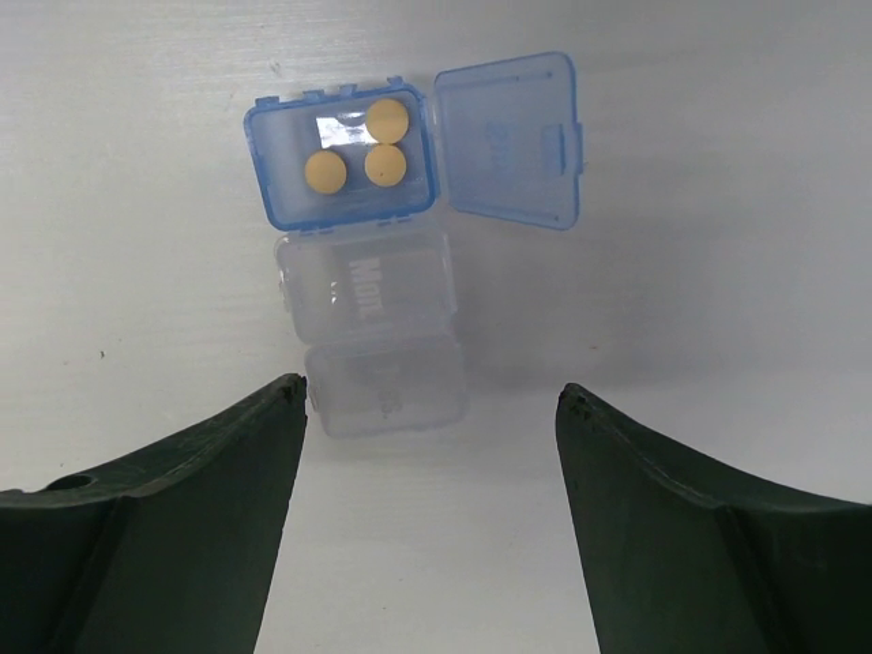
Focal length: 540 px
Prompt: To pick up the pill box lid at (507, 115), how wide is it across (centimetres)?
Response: 3.5 centimetres

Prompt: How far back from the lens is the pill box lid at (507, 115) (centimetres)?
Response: 13.1 centimetres

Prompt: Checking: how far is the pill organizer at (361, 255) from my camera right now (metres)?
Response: 0.146 metres

